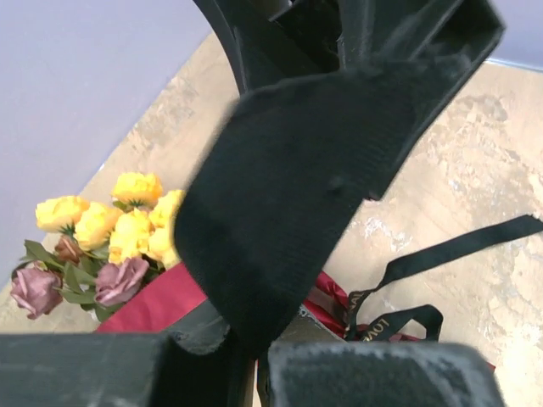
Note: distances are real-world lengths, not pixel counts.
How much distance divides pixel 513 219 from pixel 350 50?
1.409 ft

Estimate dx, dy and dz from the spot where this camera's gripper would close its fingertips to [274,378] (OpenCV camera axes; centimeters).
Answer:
(0.5, -1.0, -11.7)

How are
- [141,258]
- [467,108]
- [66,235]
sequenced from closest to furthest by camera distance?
1. [141,258]
2. [66,235]
3. [467,108]

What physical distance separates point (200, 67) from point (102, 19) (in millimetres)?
190

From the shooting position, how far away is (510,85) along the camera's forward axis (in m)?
0.553

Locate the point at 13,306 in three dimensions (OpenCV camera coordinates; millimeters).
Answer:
(-340, 136, 483)

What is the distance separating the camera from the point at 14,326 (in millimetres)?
468

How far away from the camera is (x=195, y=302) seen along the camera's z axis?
33.6 centimetres

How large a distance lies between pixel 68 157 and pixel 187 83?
23.6 centimetres

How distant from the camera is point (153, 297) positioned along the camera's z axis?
34.3cm

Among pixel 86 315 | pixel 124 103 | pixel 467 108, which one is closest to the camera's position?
pixel 86 315

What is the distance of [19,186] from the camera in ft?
1.577

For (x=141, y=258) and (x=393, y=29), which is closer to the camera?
(x=393, y=29)

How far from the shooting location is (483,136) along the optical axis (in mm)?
514

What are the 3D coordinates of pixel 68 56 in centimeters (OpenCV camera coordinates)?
(-26.7, -19.3, 48.3)

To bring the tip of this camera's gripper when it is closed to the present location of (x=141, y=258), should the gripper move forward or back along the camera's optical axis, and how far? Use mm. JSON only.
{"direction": "forward", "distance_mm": 231}

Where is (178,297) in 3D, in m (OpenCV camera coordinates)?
(-0.086, 0.087, 0.340)

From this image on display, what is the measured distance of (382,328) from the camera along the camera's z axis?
35.0 cm

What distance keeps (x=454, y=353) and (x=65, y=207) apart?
17.66 inches

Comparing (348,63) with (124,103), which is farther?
(124,103)

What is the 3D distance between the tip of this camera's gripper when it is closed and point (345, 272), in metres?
0.316

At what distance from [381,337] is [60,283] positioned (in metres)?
0.334

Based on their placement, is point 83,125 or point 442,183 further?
point 83,125

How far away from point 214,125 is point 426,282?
0.387 metres

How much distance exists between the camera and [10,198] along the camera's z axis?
0.476m

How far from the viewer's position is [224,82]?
0.637 m

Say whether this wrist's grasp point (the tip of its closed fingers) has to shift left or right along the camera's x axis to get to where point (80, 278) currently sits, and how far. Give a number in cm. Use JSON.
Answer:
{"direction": "left", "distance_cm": 19.4}
